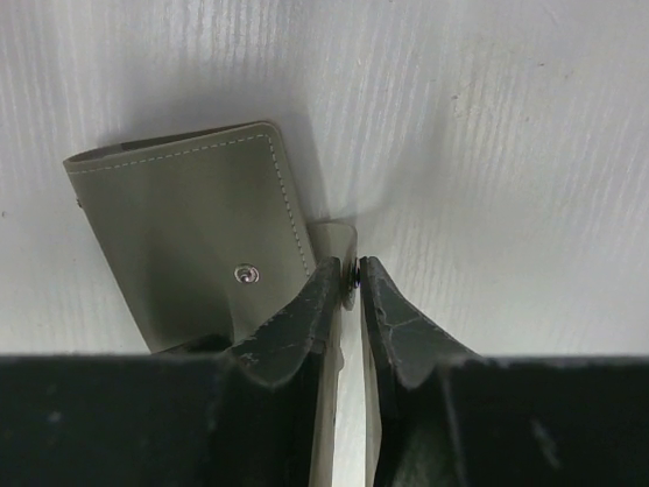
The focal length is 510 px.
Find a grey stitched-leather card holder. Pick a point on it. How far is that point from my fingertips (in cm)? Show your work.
Where the fingertips would meet: at (348, 266), depth ≈ 15.0 cm
Grey stitched-leather card holder: at (187, 196), depth ≈ 17.3 cm
Forward = object depth - fingertip depth = 17.3 - 15.0 = 2.3 cm
Right of the fingertips ≈ -5.6 cm
Down from the fingertips ≈ -2.1 cm
Straight-line distance = sqrt(forward^2 + right^2 + down^2) = sqrt(2.3^2 + (-5.6)^2 + (-2.1)^2) = 6.4 cm
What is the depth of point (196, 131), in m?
0.177
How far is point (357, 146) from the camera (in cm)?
17.5
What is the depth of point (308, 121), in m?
0.173
